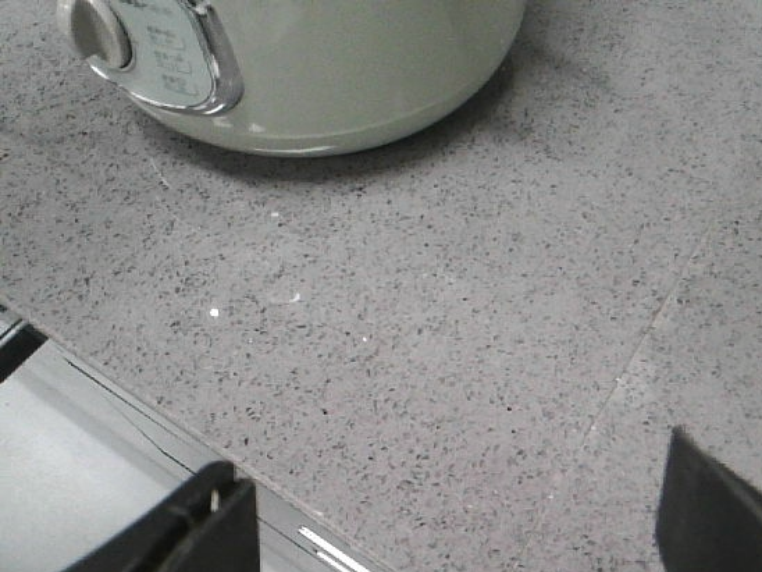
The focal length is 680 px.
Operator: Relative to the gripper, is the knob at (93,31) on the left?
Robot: Yep
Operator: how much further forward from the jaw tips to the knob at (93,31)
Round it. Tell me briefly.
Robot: 22 cm more.
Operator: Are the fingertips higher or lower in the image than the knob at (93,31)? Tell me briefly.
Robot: The fingertips are lower in the image.
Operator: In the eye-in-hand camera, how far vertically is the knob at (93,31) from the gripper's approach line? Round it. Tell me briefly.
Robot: 8 cm up relative to the gripper axis.
